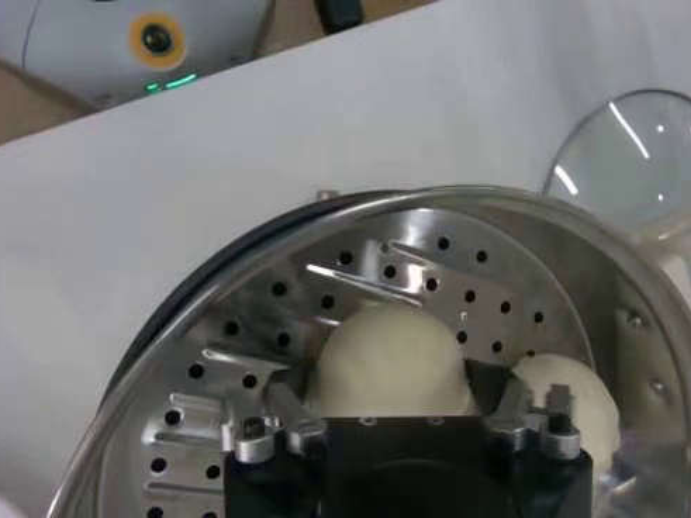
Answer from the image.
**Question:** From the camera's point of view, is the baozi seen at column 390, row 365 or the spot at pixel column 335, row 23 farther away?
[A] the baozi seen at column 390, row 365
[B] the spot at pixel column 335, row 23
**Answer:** B

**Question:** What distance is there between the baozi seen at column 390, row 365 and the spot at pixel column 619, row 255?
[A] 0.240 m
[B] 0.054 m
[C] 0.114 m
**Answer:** C

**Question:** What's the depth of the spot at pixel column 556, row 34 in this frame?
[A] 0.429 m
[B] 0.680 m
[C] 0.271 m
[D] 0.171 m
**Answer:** A

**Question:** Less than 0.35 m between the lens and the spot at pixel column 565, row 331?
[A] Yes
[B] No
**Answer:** A

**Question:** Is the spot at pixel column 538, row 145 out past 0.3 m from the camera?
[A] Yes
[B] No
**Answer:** A

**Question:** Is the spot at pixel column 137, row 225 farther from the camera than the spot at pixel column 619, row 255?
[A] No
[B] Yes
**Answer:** B

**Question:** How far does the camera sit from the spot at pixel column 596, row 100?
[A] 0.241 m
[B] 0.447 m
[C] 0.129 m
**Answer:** B

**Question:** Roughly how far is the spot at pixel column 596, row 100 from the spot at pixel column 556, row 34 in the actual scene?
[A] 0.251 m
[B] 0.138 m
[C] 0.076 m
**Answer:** C

